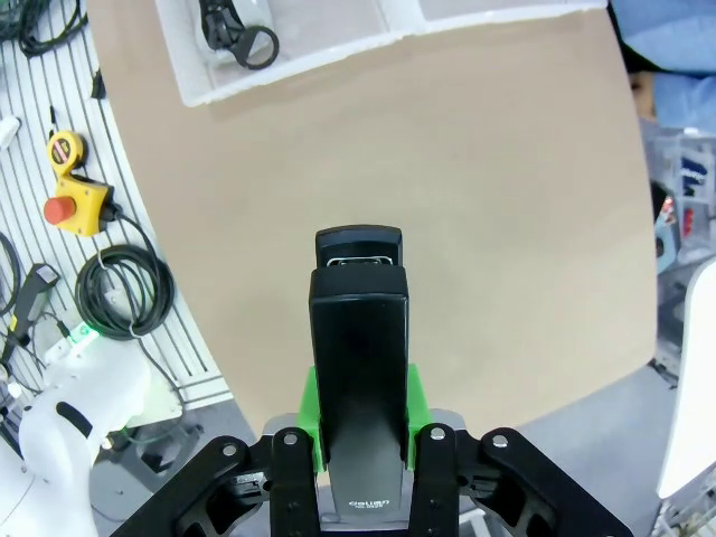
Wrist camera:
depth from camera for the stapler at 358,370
About 10.9 cm from the camera.
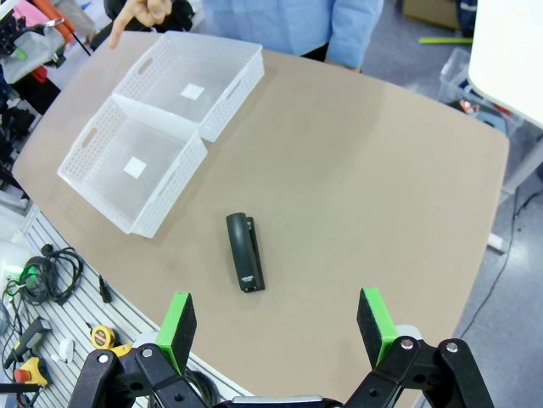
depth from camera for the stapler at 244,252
About 43.9 cm from the camera.
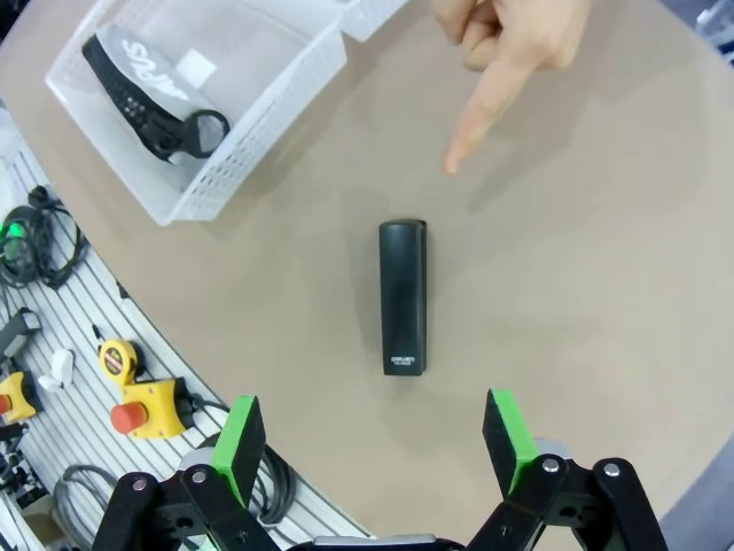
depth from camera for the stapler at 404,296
About 28.7 cm from the camera.
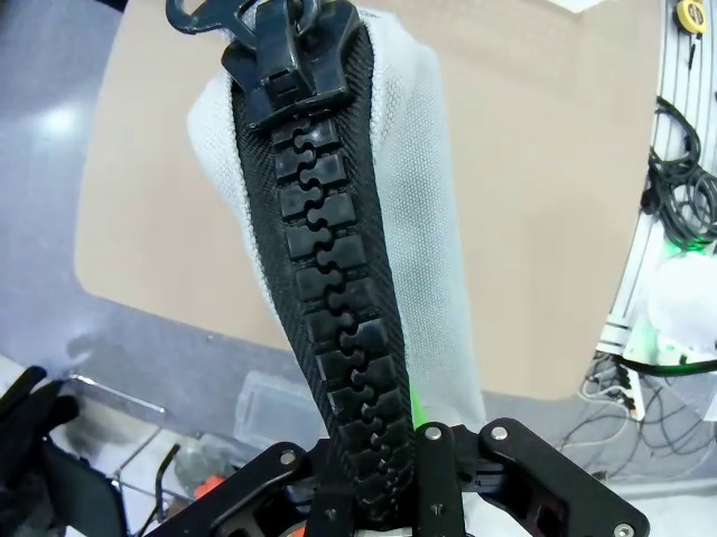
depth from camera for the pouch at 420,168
About 10.8 cm from the camera.
